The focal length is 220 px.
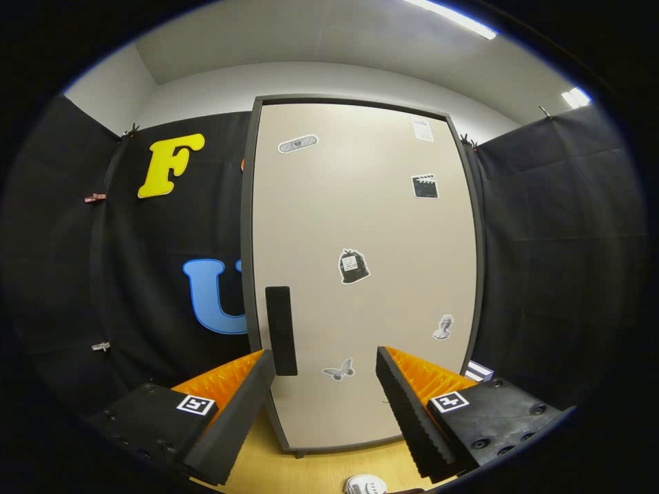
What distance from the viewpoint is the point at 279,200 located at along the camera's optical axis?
11.73 inches

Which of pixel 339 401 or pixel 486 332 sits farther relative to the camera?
pixel 486 332

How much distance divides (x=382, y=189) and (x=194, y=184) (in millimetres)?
706

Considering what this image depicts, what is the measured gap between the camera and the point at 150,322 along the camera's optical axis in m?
0.576

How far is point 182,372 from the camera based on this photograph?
1.911 ft

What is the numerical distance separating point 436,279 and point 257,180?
0.316m

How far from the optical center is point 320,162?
0.312 metres

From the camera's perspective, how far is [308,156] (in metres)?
0.311

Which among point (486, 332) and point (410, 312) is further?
point (486, 332)

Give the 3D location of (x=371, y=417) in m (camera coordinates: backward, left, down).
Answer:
(-0.286, -0.079, 0.350)

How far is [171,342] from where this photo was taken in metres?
0.591

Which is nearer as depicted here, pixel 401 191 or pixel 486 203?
pixel 401 191

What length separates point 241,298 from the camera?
2.255 ft

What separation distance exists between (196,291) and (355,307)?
0.602m

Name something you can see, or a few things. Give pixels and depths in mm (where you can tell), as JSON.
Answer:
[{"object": "black vertical handle", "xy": [281, 331], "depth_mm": 280}, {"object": "light wooden floor", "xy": [320, 470]}, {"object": "shoe cabinet", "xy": [361, 226], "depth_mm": 309}, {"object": "white shoe", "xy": [365, 486]}]

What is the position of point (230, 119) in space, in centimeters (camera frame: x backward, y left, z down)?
(-75.0, 42.0, -63.9)

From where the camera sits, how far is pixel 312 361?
0.929 ft

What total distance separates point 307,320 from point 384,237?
16.9cm
